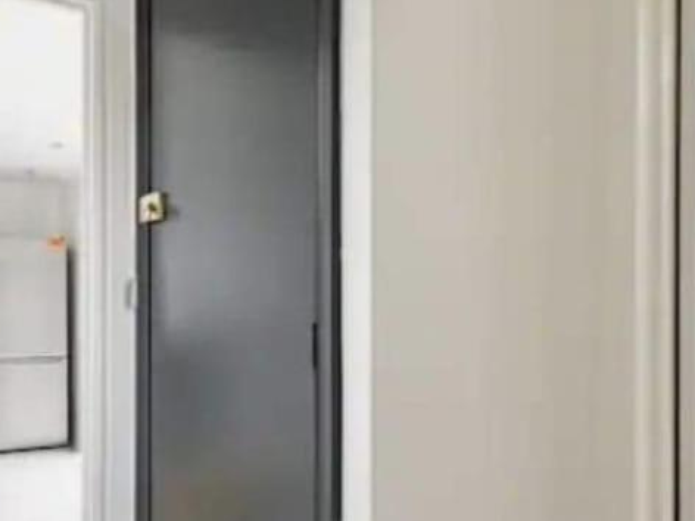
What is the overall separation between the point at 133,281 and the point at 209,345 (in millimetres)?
555

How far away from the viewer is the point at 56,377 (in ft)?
22.6

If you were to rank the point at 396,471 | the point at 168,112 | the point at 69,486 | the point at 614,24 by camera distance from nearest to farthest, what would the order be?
the point at 396,471 → the point at 614,24 → the point at 168,112 → the point at 69,486

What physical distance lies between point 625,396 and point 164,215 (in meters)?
1.29

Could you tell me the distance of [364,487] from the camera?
1.38 m

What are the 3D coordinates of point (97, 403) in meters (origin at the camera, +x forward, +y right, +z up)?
(2.35, -0.74, -0.43)

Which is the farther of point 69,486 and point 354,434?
point 69,486

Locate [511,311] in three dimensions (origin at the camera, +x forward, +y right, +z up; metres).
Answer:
(1.56, 0.33, -0.10)

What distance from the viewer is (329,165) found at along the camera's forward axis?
4.90ft

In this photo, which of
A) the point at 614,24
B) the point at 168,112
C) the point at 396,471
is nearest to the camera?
the point at 396,471

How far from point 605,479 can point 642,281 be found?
1.38ft

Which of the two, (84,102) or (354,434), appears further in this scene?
(84,102)

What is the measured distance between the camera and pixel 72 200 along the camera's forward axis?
740 centimetres

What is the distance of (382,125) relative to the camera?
1419 millimetres

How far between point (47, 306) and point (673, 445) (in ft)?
20.3

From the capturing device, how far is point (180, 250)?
210cm

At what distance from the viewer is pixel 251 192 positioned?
1774mm

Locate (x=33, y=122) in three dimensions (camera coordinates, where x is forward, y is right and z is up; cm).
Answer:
(535, -208, 90)

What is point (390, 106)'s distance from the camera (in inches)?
56.3

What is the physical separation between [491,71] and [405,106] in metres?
0.23

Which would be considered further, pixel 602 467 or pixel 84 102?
pixel 84 102

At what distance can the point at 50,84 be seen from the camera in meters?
4.55

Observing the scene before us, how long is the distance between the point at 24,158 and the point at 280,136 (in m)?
5.47
